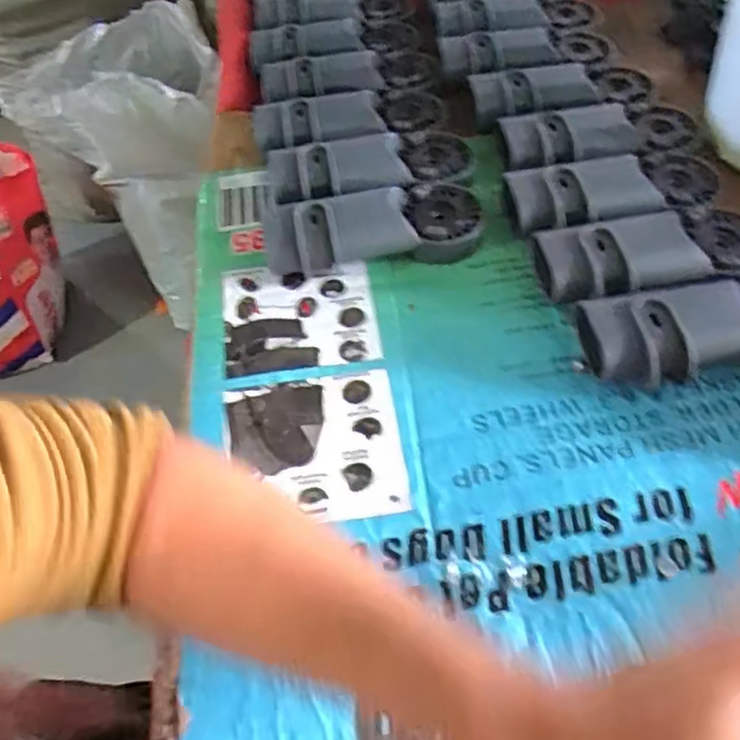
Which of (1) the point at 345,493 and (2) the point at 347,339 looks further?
(2) the point at 347,339

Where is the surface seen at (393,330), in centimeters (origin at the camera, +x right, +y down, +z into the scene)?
(1.7, -2.8, 49.2)

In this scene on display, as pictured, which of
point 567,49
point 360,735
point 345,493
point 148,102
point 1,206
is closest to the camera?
point 360,735

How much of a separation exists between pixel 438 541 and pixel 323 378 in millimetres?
130

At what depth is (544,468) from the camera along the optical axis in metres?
0.416

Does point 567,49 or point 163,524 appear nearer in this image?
point 163,524

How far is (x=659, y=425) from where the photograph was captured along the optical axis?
0.426 metres

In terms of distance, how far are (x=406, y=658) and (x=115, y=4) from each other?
1120mm

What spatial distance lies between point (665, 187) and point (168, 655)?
1.489 ft

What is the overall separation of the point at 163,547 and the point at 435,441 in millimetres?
199

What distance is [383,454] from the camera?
1.413ft

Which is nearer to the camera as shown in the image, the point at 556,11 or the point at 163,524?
the point at 163,524

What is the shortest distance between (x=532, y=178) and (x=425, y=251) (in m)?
0.099

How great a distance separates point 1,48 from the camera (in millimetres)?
1130

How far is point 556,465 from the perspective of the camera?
0.416 m

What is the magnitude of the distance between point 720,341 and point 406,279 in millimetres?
213

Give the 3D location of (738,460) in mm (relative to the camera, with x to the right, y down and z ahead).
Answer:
(215, 52, 412)

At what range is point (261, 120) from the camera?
0.602m

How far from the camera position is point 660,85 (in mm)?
629

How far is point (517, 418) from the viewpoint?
0.437m

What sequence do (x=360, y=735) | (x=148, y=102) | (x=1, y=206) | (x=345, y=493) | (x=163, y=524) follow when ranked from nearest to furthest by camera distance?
(x=163, y=524), (x=360, y=735), (x=345, y=493), (x=148, y=102), (x=1, y=206)

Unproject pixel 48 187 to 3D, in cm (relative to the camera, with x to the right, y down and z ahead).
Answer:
(-70.8, -40.4, 154.9)

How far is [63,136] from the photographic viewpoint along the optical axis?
110.0cm
